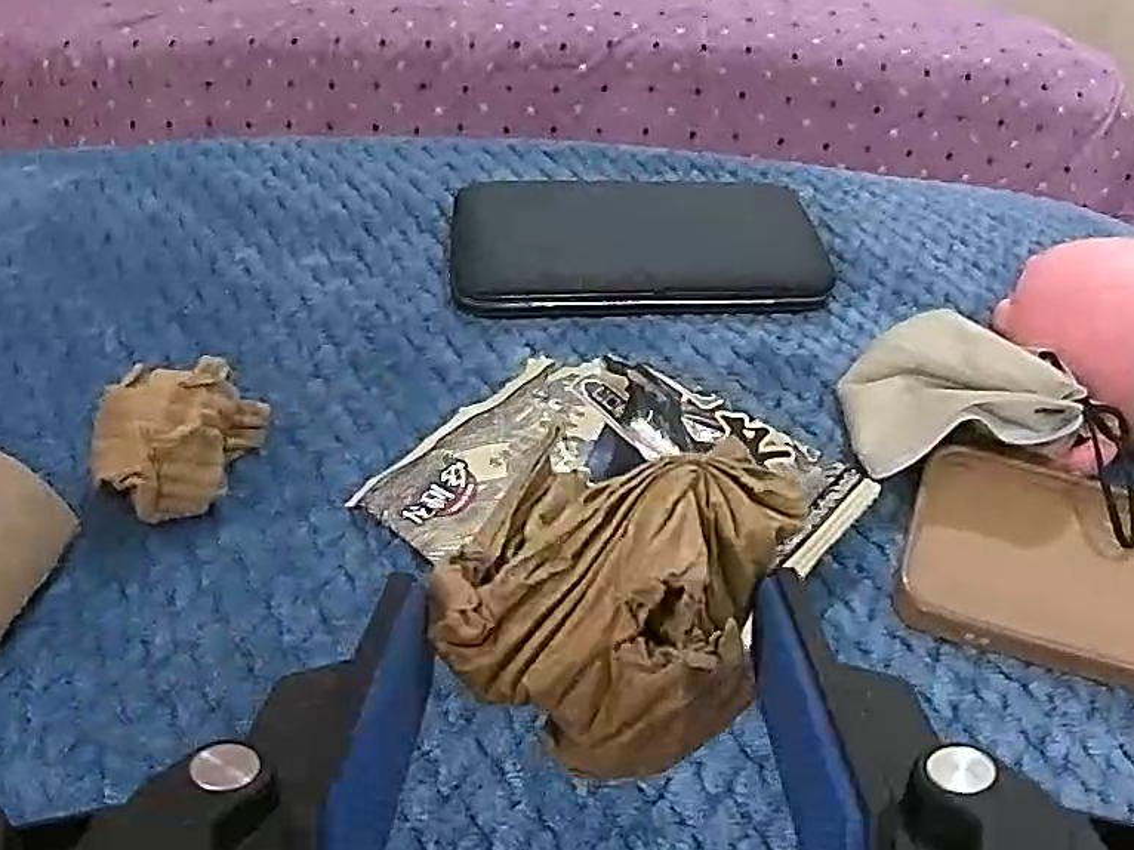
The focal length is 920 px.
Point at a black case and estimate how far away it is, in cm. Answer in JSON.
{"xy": [643, 268], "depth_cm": 35.5}
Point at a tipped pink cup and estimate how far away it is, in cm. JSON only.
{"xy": [1124, 335], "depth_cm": 26.4}
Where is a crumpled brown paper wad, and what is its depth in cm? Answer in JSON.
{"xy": [621, 601], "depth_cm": 11.6}
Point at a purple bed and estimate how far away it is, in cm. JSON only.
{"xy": [443, 24], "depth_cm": 94.2}
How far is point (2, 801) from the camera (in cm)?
16.1
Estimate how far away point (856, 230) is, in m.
0.41
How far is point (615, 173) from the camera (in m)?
0.43
